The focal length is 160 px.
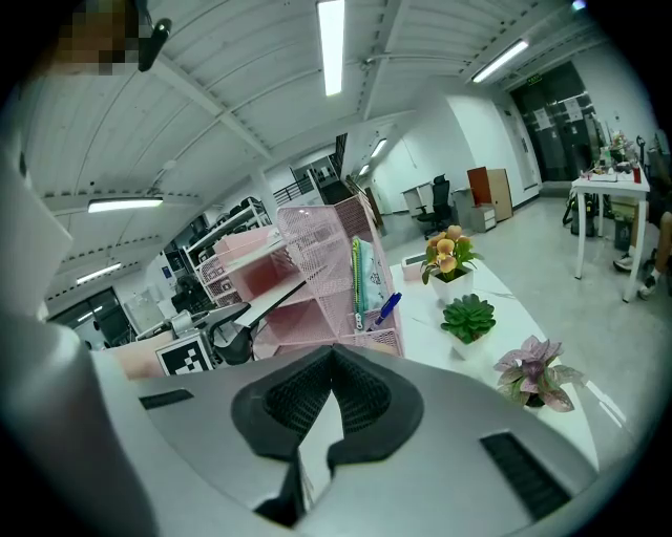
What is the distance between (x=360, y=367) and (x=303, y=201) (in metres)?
5.087

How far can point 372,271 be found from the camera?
11.61 inches

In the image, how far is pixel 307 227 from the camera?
0.248 m

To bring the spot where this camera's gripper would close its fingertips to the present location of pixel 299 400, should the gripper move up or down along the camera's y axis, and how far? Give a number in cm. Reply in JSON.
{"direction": "down", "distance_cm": 2.0}

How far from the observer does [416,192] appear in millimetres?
3531

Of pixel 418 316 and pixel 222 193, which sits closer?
pixel 418 316

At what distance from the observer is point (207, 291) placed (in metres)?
2.991

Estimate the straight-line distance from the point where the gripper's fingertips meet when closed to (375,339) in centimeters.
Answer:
14.8

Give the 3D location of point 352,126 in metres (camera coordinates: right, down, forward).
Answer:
(0.350, -2.700, 2.476)

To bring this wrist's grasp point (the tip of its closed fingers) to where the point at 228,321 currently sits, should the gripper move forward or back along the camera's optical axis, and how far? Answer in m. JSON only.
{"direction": "forward", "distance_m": 0.114}

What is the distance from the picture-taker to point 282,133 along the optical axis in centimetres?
228.3

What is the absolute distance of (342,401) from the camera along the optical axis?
0.288 feet

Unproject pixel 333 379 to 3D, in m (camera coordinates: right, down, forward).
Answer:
(-0.001, 0.079, 0.096)

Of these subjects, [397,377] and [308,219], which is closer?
[397,377]

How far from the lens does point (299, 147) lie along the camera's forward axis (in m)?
2.600

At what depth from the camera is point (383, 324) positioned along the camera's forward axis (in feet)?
0.791

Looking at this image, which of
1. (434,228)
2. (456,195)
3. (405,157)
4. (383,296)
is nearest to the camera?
(383,296)

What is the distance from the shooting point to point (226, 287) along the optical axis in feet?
9.977

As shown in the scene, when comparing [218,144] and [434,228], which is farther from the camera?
[434,228]

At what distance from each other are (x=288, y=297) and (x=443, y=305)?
307 mm

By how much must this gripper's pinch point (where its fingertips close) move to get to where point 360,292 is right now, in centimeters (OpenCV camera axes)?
(5.4, -0.6, 16.8)

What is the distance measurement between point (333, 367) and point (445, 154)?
3847 mm

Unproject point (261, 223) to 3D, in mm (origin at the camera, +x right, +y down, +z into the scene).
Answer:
(-1301, -752, 2664)

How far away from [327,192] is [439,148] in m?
3.384

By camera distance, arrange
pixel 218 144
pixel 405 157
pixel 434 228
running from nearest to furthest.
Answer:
pixel 218 144 → pixel 434 228 → pixel 405 157

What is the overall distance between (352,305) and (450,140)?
3610 millimetres

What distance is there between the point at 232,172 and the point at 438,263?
3872 millimetres
